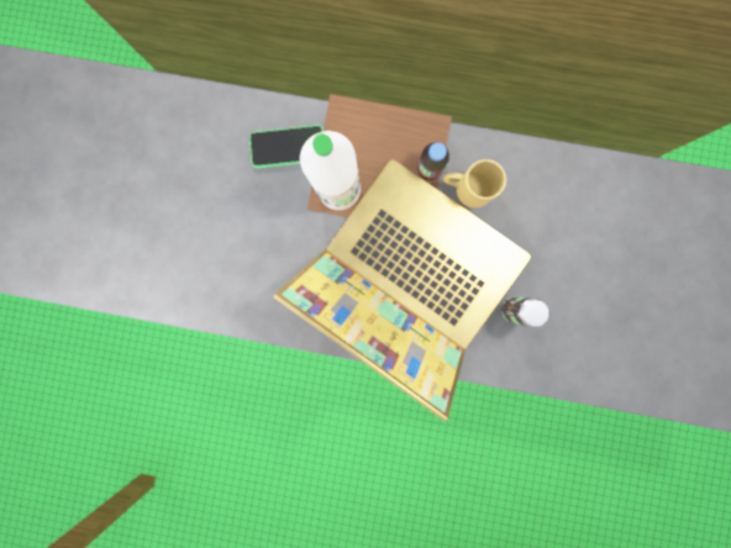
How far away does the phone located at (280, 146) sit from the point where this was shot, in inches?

38.8 inches

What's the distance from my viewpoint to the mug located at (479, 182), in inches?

38.6 inches

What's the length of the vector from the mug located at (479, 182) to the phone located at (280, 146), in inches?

16.6 inches

